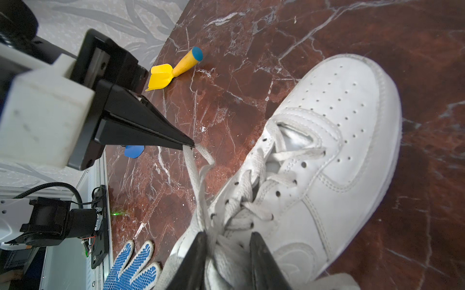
**Question:** What's the straight-line gap from fingertip to the shoe?
**Answer:** 0.057 metres away.

**Question:** What do the fingertips have to move, sideways, up/down and forward/back, to reach the blue-dotted glove?
**Answer:** About 0.187 metres left, 0.257 metres down and 0.109 metres forward.

**Question:** To aim at the yellow scoop, must I shift up or down in what my camera sees?
**Answer:** Shift up, then it points at the yellow scoop.

**Question:** By how much, and which way, is the yellow scoop off to the side of the gripper?
**Answer:** 0.155 metres left, more or less.

